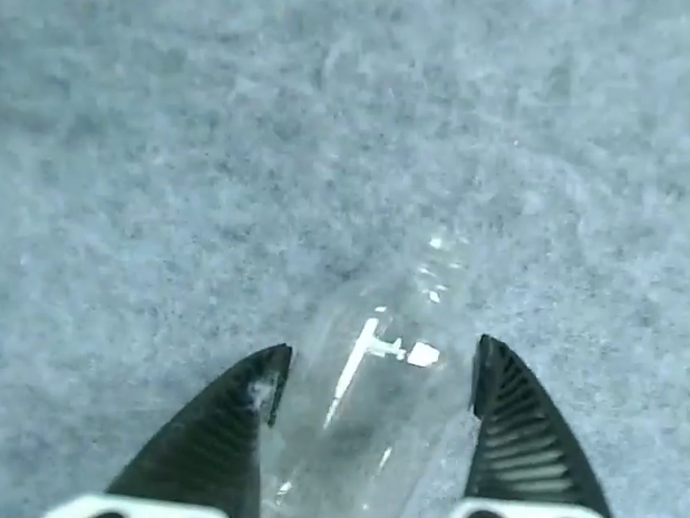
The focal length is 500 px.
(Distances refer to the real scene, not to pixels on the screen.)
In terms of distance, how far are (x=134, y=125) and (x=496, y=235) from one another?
9.2cm

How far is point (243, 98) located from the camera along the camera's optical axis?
4.65 inches

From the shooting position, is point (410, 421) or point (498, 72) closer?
point (498, 72)

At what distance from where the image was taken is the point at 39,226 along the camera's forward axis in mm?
128

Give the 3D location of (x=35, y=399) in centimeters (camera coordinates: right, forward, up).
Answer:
(-8.6, 14.3, -3.9)

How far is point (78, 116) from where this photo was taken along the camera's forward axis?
0.120 m

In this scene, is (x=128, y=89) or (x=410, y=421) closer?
(x=128, y=89)

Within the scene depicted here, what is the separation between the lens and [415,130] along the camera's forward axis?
12.0 cm

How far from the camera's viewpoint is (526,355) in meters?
0.138

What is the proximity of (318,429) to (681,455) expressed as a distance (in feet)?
0.359

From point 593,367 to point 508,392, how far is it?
0.164ft

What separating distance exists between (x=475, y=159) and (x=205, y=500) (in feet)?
0.302

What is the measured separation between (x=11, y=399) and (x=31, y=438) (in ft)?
0.043

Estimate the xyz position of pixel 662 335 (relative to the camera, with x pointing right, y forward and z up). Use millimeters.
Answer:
(87, 135, -21)

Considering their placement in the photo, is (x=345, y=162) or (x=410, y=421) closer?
(x=345, y=162)

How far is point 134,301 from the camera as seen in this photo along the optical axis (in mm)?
134

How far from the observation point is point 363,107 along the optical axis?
0.118m

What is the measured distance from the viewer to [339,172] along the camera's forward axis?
0.123m

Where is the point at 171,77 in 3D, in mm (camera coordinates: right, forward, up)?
(-40, 117, 41)

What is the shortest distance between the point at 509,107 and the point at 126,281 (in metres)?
0.105

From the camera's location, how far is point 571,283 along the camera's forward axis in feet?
0.430
